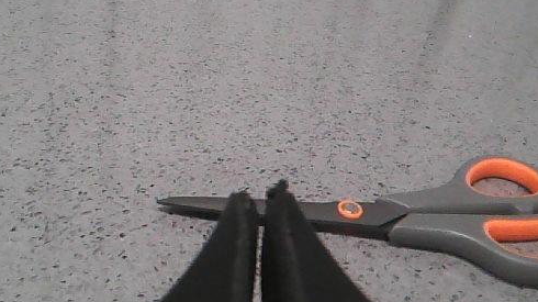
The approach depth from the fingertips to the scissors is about 95 mm.
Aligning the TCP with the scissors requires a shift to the right.
